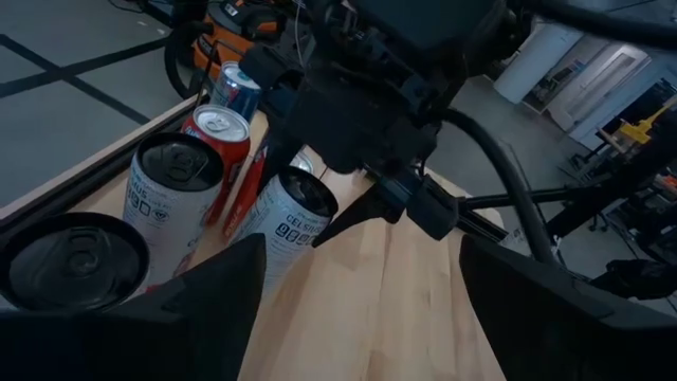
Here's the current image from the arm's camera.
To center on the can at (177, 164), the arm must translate left.
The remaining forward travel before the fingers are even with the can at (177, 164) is 4.6 inches.
